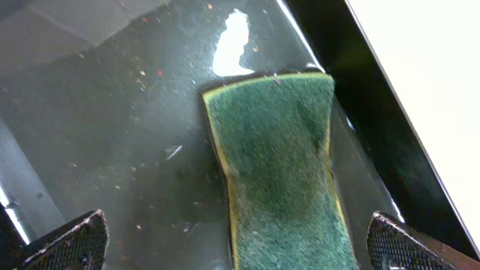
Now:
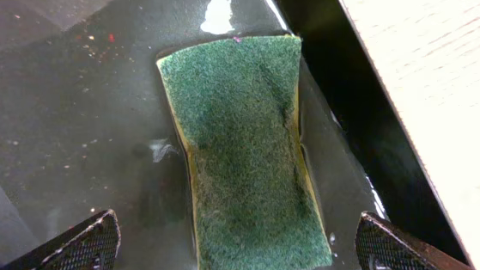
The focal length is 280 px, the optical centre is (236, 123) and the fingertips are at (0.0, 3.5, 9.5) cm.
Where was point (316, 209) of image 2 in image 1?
[346, 232]
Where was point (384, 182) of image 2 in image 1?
[409, 207]
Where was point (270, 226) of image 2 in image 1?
[305, 248]
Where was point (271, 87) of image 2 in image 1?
[307, 122]
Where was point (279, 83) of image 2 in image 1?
[314, 119]
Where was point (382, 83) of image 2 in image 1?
[409, 120]
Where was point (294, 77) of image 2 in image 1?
[327, 113]
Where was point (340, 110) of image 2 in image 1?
[368, 139]
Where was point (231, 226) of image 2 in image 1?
[268, 247]
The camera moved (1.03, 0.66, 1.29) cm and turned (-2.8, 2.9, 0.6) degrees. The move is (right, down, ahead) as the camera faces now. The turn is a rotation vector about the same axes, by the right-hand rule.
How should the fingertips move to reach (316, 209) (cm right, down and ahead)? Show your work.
Match in image 1: (346, 232)
Lens distortion: small, but the parallax is too slight for a reliable depth
Depth by eye ≈ 10.9 cm
Right of the camera = (x − centre x) × depth ÷ focal length = (316 − 236) × 10.9 ÷ 280 = 3.1 cm
Down from the camera = (y − centre y) × depth ÷ focal length = (209 − 123) × 10.9 ÷ 280 = 3.3 cm
Offset = (right, down, depth) − fingertips = (3.1, 3.3, 10.9) − (0.0, 3.5, 9.5) = (3.1, -0.2, 1.4) cm
Between the fingers? maybe
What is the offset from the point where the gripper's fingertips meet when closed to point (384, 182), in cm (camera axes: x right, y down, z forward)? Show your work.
Match in image 1: (409, 207)
Lens distortion: small
With the camera's turn undone = (409, 207) rotated by (2.8, -2.9, -0.6) degrees = (389, 188)
Disparity in y = 188 − 182 = 6 px, too small to triangulate
Depth by eye ≈ 12.2 cm
Right of the camera = (x − centre x) × depth ÷ focal length = (384 − 236) × 12.2 ÷ 280 = 6.4 cm
Down from the camera = (y − centre y) × depth ÷ focal length = (182 − 123) × 12.2 ÷ 280 = 2.6 cm
Offset = (right, down, depth) − fingertips = (6.4, 2.6, 12.2) − (0.0, 3.5, 9.5) = (6.4, -0.9, 2.7) cm
Between the fingers? no
